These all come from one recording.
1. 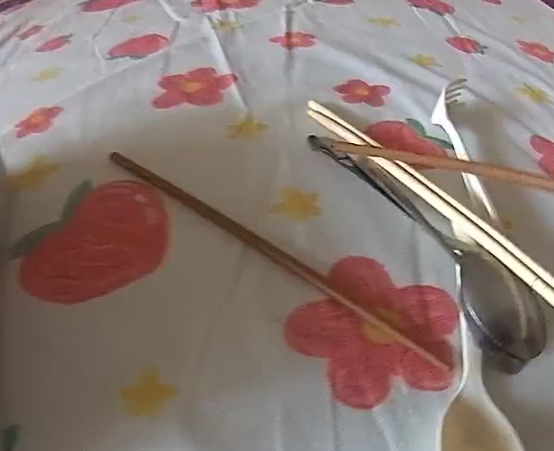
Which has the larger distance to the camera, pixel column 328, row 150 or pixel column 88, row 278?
Pixel column 328, row 150 is farther.
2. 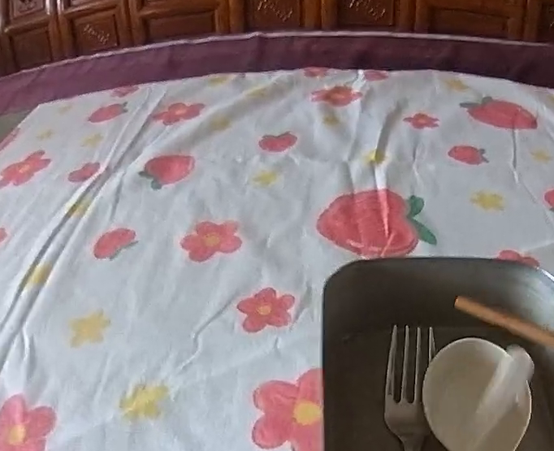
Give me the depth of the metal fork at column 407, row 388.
Depth: 22.6 cm.
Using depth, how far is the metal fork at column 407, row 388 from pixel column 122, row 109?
Close to 48.6 cm.
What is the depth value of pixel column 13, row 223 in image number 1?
About 24.2 cm.
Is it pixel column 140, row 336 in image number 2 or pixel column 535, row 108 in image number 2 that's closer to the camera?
That's pixel column 140, row 336 in image number 2.
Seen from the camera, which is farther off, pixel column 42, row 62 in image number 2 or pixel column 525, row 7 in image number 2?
Pixel column 42, row 62 in image number 2 sits farther back.
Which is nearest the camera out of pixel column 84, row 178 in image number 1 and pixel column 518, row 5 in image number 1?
It looks like pixel column 84, row 178 in image number 1 is nearer.
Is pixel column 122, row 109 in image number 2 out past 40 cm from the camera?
Yes.
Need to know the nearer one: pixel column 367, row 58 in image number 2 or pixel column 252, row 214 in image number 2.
Pixel column 252, row 214 in image number 2 is nearer the lens.
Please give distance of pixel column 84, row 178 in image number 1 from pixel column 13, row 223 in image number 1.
I'd say 4.6 cm.
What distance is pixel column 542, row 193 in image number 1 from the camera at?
Its depth is about 24.8 cm.
